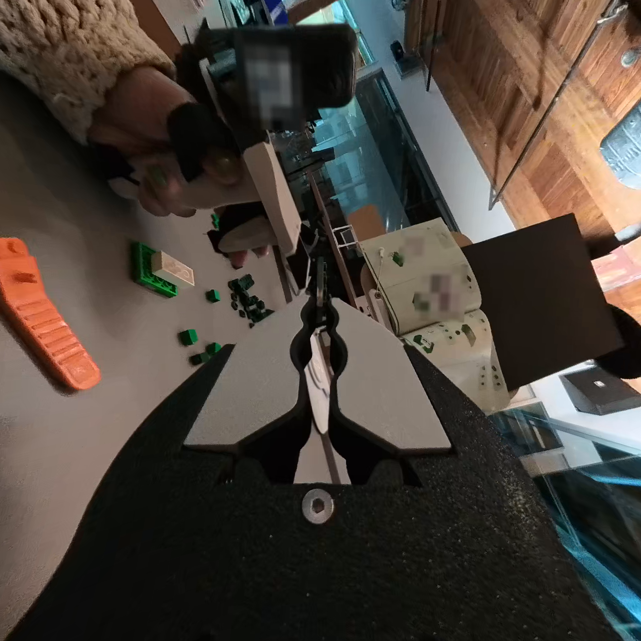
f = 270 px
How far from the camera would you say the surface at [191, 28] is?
Approximately 0.399 m.
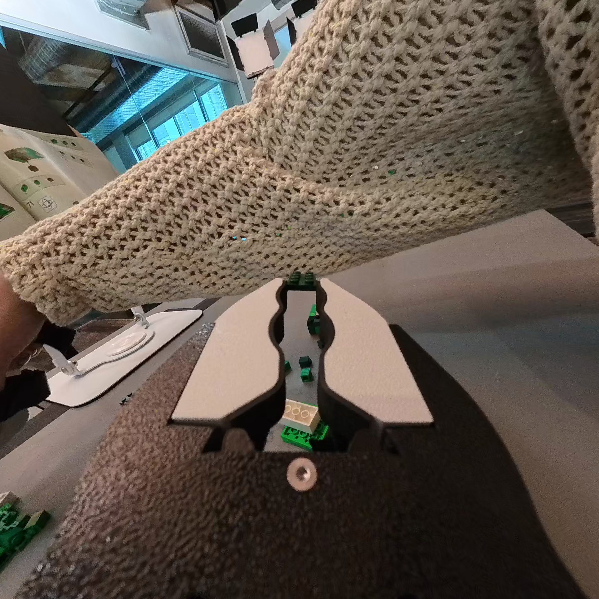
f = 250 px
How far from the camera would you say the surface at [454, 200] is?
Approximately 0.155 m.
